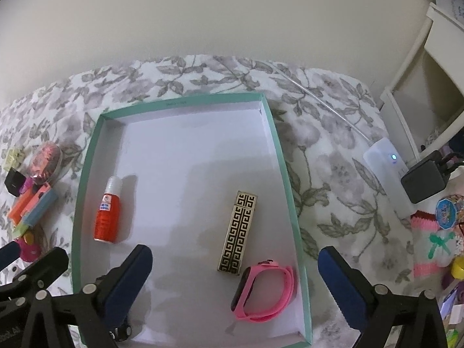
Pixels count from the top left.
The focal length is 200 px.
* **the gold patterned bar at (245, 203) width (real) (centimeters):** 1.9
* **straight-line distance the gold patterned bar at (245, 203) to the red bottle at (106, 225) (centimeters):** 14.6
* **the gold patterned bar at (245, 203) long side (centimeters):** 7.8
